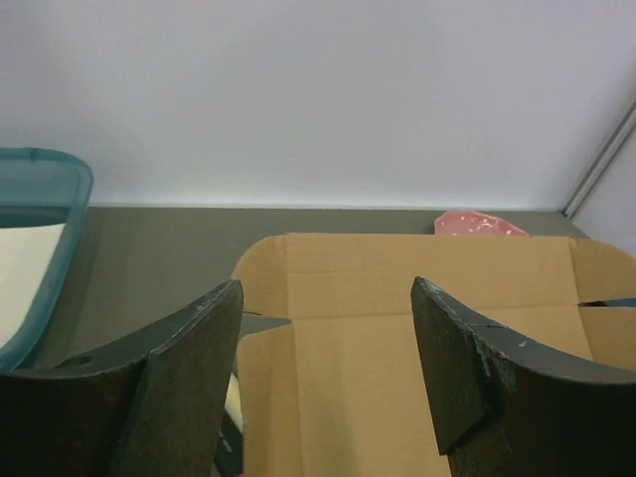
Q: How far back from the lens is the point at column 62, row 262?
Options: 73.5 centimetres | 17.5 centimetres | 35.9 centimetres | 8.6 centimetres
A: 35.9 centimetres
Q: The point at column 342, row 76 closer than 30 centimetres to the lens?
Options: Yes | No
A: No
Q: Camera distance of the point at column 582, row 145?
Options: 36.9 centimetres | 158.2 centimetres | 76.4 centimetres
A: 76.4 centimetres
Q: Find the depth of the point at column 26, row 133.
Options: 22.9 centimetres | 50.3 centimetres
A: 50.3 centimetres
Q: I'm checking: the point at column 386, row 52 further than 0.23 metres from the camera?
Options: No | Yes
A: Yes
